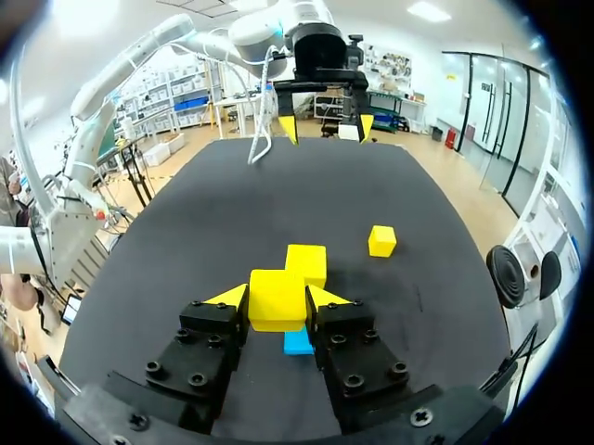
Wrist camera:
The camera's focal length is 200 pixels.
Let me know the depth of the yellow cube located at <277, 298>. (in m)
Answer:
Approximately 0.095 m
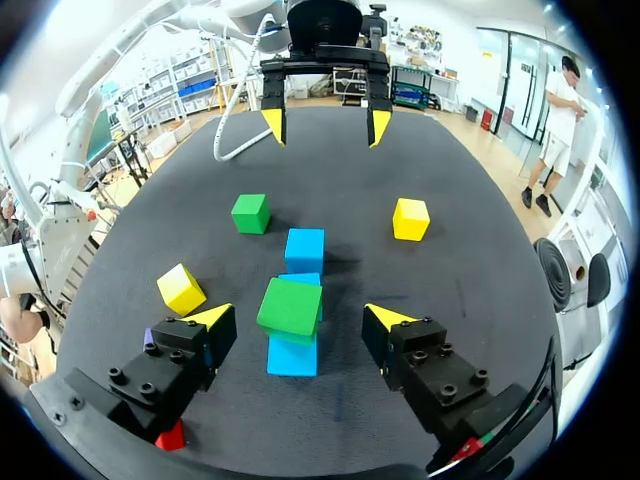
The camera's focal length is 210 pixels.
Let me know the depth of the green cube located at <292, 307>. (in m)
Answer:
Approximately 0.105 m
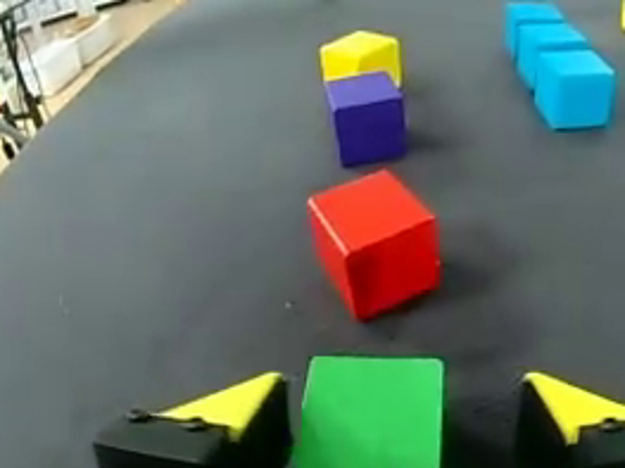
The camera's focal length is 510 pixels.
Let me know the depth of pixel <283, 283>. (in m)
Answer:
Approximately 0.173 m
